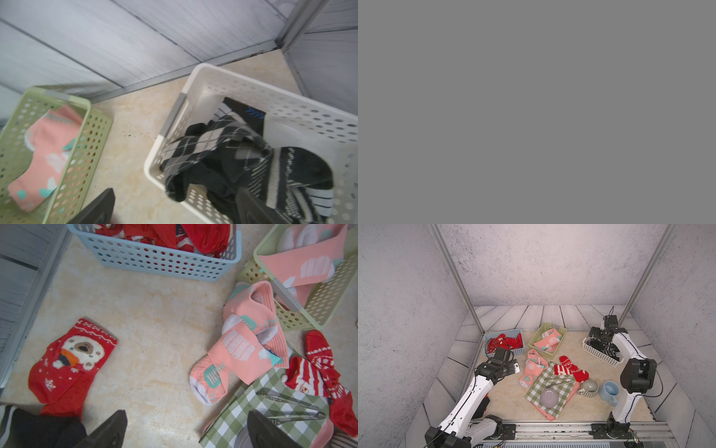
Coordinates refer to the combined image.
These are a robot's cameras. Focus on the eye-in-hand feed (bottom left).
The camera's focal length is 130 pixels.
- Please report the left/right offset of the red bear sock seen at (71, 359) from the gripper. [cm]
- left by 19.7 cm
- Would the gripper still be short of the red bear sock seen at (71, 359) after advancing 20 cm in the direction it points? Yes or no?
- no
